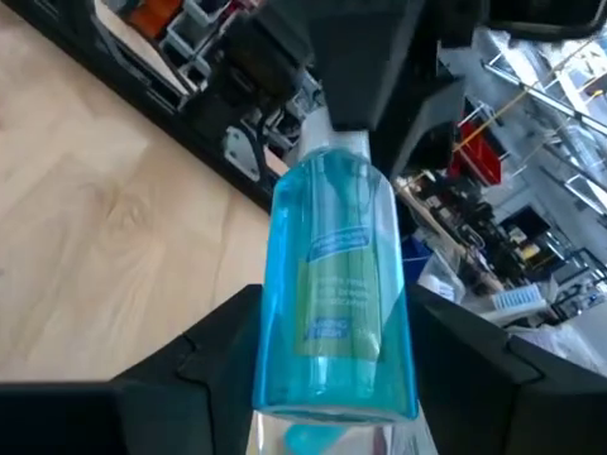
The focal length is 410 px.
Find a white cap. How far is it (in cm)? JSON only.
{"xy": [318, 134], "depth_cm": 11.5}
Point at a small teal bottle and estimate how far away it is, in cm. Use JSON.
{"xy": [334, 374], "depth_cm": 8.0}
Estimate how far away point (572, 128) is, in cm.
434.7
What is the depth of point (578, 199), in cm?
447.6
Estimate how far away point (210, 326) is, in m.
0.078
